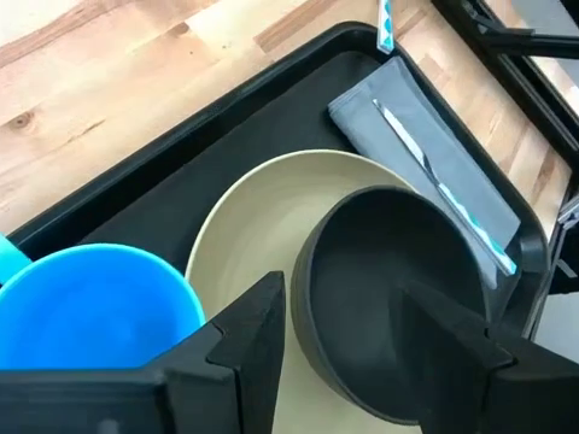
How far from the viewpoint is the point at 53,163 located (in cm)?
27.2

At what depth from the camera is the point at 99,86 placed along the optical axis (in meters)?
0.301

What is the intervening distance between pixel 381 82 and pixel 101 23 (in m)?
0.267

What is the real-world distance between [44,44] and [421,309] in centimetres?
33.0

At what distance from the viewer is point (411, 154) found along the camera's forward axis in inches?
15.89

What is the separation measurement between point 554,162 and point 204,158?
1.677 feet

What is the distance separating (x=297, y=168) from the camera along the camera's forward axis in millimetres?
319

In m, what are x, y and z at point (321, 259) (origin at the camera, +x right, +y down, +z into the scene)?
(0.025, 0.033, 0.300)

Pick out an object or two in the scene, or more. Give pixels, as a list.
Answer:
- blue cup (76, 306)

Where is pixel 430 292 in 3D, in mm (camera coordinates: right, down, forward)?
(32, 17, 89)

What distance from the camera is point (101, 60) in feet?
1.008

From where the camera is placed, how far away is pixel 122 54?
1.036ft

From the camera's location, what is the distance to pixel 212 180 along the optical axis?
1.035ft

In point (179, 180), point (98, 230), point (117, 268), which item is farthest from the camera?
point (179, 180)

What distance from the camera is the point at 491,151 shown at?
492 mm

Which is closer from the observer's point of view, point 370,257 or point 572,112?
point 370,257

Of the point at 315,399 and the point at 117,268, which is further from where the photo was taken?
the point at 315,399

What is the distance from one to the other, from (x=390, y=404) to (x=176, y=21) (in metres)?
0.351
